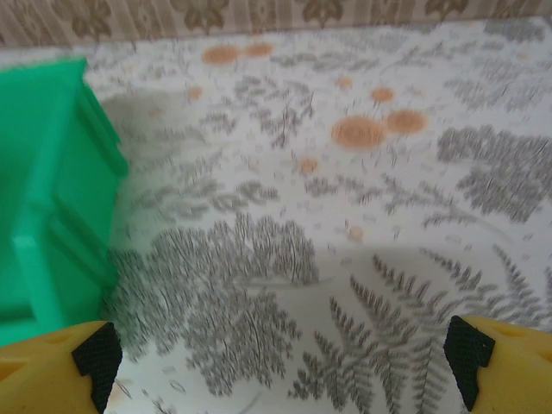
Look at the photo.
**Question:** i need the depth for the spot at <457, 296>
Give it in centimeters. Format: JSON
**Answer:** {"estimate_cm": 18.4}

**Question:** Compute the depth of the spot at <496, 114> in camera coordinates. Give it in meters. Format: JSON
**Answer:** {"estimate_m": 0.268}

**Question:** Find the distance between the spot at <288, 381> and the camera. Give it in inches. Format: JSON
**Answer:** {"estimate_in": 6.5}

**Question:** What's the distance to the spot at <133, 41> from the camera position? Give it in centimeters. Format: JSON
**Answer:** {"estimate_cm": 38.4}

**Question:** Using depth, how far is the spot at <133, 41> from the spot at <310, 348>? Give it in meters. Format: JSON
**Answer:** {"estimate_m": 0.384}

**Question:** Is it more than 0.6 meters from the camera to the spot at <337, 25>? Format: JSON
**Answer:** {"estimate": false}

